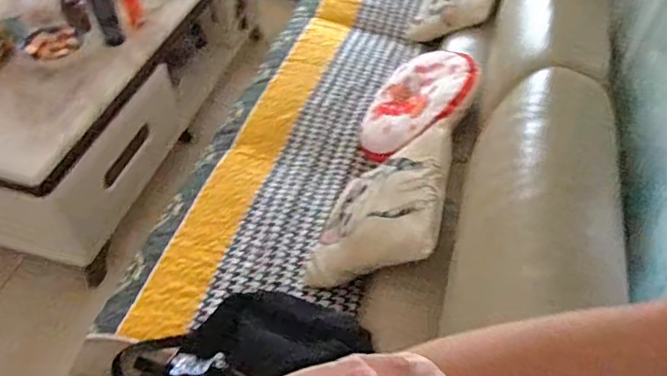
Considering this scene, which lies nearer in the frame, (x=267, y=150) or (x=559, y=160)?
(x=559, y=160)

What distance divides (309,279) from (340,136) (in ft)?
1.498

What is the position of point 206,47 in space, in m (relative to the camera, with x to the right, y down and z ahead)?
(-0.437, -0.482, 1.864)

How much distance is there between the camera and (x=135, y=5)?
1582 mm

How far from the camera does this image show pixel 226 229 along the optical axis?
1262 millimetres

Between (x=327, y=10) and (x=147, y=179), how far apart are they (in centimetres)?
80.7

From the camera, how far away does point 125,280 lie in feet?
4.010

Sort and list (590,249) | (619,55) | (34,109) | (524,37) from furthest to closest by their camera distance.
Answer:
(34,109), (524,37), (619,55), (590,249)

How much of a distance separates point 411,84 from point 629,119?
23.52 inches

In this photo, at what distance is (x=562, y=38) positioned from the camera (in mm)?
1092

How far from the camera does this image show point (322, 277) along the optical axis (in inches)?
45.76

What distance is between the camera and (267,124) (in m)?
1.487

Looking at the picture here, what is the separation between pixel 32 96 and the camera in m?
1.387

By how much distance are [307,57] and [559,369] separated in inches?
55.78

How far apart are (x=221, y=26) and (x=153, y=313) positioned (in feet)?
3.635

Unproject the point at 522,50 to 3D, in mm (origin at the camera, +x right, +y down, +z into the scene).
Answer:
(407, -296, 1130)

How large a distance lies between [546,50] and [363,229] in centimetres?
53.2

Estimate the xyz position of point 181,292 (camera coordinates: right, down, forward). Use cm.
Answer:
(-32.2, 22.3, 114.8)

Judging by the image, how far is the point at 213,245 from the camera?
123.1 centimetres

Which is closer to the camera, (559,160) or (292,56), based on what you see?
(559,160)

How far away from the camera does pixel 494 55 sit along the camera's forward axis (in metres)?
1.249

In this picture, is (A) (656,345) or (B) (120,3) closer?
(A) (656,345)

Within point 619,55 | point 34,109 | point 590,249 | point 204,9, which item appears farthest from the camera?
point 204,9
